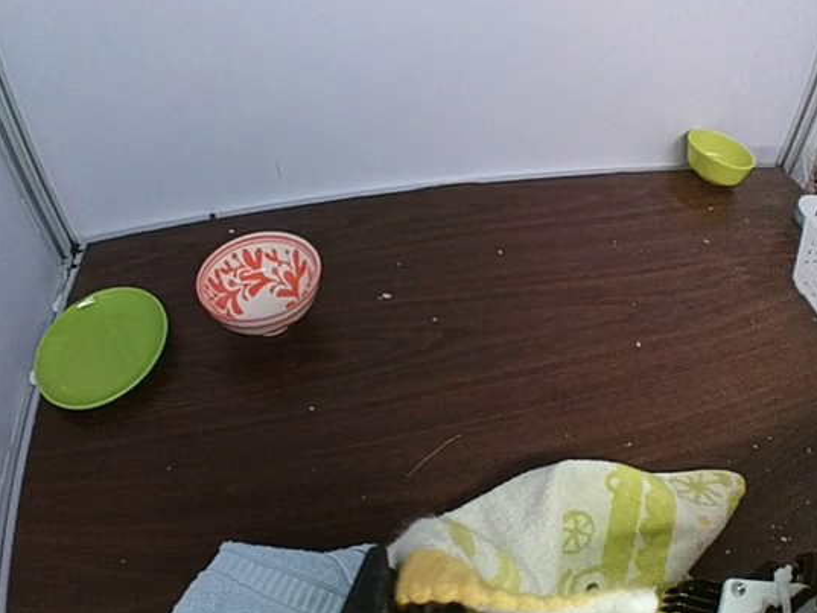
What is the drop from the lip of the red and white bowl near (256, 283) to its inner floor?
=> 4.5cm.
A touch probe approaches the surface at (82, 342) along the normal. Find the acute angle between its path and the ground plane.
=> 83 deg.
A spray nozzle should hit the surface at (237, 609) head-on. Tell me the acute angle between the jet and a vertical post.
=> 18 deg.
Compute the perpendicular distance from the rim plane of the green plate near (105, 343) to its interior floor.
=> 1.2cm.
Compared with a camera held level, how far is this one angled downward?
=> 47 deg.
